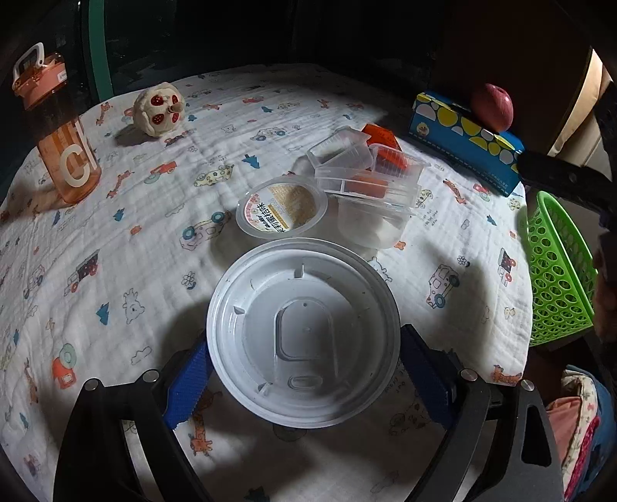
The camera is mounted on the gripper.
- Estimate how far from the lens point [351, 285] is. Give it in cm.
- It's 12.2 centimeters away.
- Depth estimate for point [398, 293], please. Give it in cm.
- 18.1 centimeters or so.
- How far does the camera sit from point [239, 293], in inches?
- It's roughly 4.4 inches from the lens.
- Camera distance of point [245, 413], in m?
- The camera is 0.122 meters from point [245, 413].
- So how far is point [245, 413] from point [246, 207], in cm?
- Somewhere around 14.7 centimeters.
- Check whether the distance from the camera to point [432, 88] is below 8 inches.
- nope
